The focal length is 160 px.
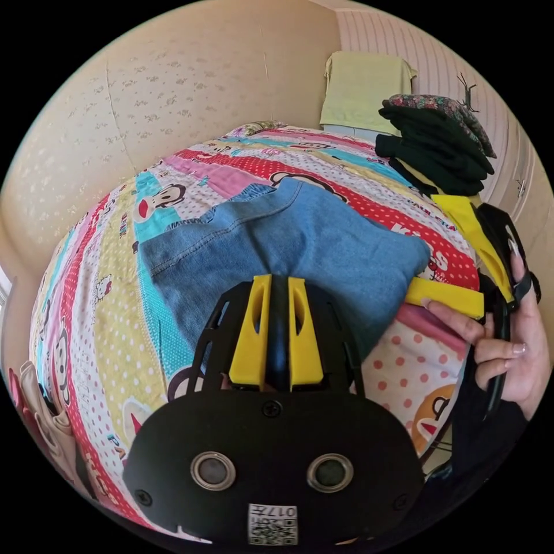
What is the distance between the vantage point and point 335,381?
6.0cm

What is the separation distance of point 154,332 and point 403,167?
928mm

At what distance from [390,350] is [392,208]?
335mm

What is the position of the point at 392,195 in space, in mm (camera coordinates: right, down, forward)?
(324, -249, 355)

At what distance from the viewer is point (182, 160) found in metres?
0.827

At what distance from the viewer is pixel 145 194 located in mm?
509

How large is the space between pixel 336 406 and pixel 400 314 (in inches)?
6.68

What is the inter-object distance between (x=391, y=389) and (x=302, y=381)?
143mm

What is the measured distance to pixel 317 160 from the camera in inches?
19.29

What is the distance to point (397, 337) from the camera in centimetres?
15.0

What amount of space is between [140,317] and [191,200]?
358 millimetres

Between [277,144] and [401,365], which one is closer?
[401,365]

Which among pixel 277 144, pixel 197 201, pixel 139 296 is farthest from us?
pixel 277 144

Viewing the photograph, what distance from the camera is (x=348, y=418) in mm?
42

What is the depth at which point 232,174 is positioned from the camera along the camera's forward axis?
1.550 ft

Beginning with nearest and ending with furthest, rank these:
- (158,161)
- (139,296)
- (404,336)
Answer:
(404,336)
(139,296)
(158,161)

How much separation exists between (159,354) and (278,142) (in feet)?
3.786

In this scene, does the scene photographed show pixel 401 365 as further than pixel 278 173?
No

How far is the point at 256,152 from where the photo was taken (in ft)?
2.017

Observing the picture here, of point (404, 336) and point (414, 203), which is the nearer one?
point (404, 336)

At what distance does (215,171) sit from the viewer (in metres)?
0.519

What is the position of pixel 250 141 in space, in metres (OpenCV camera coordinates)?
(-0.203, -1.008, 0.883)

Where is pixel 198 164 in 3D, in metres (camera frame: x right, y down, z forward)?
(-0.431, -0.637, 0.676)
